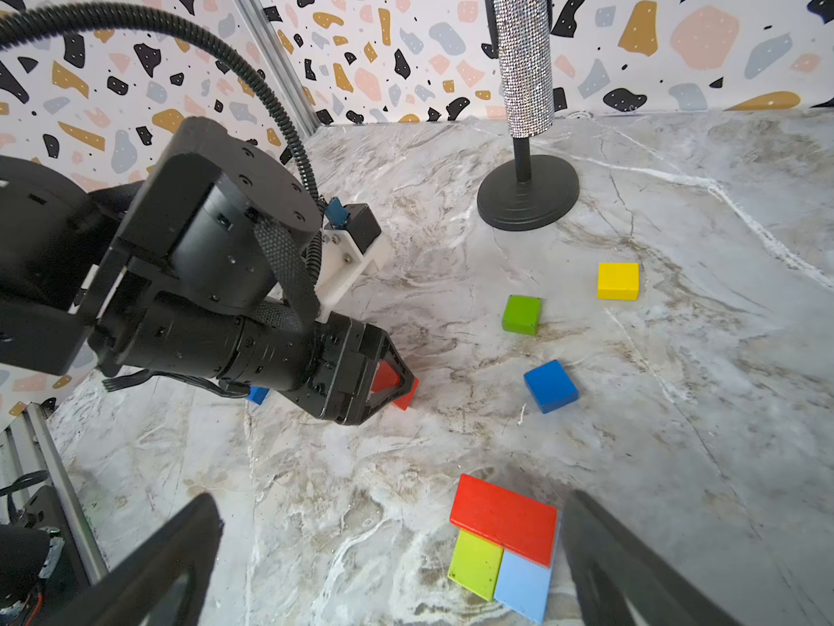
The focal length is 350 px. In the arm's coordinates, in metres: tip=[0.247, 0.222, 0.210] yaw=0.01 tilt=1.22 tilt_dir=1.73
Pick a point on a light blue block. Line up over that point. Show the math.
Light blue block: at (522, 591)
Where the gripper would land: (492, 583)
Offset right in the image ≈ 0.017 m
Offset up in the image ≈ -0.004 m
Image right, in the arm's axes = (cos(yaw), sin(yaw)) = (cos(0.01), sin(0.01)) = (1.000, 0.010)
Image up, in the arm's axes = (-sin(yaw), cos(yaw)) = (-0.010, 1.000)
Move = offset right * image right + offset up * image up = 0.017 * (1.000, 0.010) + (-0.004) * (-0.010, 1.000) = (0.017, -0.004) m
New position = tip + move = (0.247, 0.222) + (0.017, -0.004) = (0.264, 0.218) m
Length of the move = sqrt(0.017^2 + (-0.004)^2) = 0.017 m
Already lined up (within 0.02 m)? 0.017 < 0.02, so yes
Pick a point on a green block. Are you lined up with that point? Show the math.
Green block: at (475, 564)
Where the gripper would land: (492, 583)
Offset right in the image ≈ -0.009 m
Offset up in the image ≈ 0.011 m
Image right, in the arm's axes = (cos(yaw), sin(yaw)) = (cos(0.01), sin(0.01)) = (1.000, 0.010)
Image up, in the arm's axes = (-sin(yaw), cos(yaw)) = (-0.010, 1.000)
Move = offset right * image right + offset up * image up = -0.009 * (1.000, 0.010) + 0.011 * (-0.010, 1.000) = (-0.009, 0.011) m
New position = tip + move = (0.247, 0.222) + (-0.009, 0.011) = (0.238, 0.233) m
Length of the move = sqrt((-0.009)^2 + 0.011^2) = 0.014 m
Lined up (within 0.02 m)? 0.014 < 0.02, so yes
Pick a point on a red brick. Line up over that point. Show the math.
Red brick: at (502, 518)
Where the gripper would land: (492, 583)
Offset right in the image ≈ 0.016 m
Offset up in the image ≈ 0.028 m
Image right, in the arm's axes = (cos(yaw), sin(yaw)) = (cos(0.01), sin(0.01)) = (1.000, 0.010)
Image up, in the arm's axes = (-sin(yaw), cos(yaw)) = (-0.010, 1.000)
Move = offset right * image right + offset up * image up = 0.016 * (1.000, 0.010) + 0.028 * (-0.010, 1.000) = (0.016, 0.028) m
New position = tip + move = (0.247, 0.222) + (0.016, 0.028) = (0.263, 0.250) m
Length of the move = sqrt(0.016^2 + 0.028^2) = 0.032 m
Already lined up (within 0.02 m)? 0.032 >= 0.02, so no
